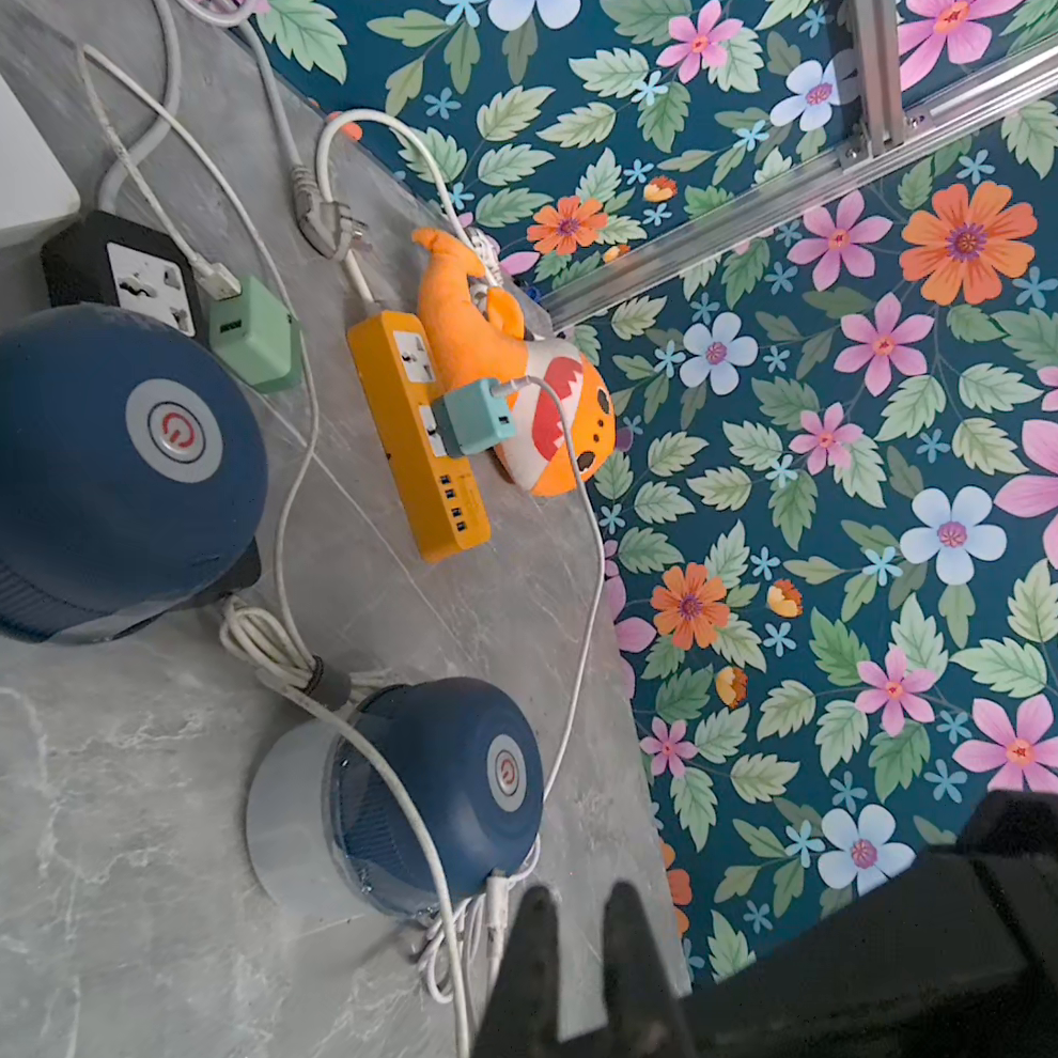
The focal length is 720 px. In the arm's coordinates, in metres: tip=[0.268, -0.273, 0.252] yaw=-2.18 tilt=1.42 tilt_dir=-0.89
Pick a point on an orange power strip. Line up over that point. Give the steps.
Orange power strip: pixel (389, 346)
Where the gripper would land: (594, 919)
Gap right in the picture ≈ 0.072 m (as if seen from straight overhead; perspective puts the point's pixel left of the landing spot)
Gap up in the picture ≈ 0.374 m
Picture right, in the arm's axes = (cos(yaw), sin(yaw)) = (cos(-2.18), sin(-2.18)) = (-0.572, -0.820)
Picture up, in the arm's axes = (-sin(yaw), cos(yaw)) = (0.820, -0.572)
Move = gap right × picture right + gap up × picture up = 0.072 × (-0.572, -0.820) + 0.374 × (0.820, -0.572) = (0.265, -0.273) m
Goal = tip + move = (0.268, -0.273) + (0.265, -0.273) = (0.533, -0.546) m
Length of the move = √(0.265² + (-0.273)²) = 0.380 m
Lined up before the move (within 0.02 m)? 0.380 ≥ 0.02, so no
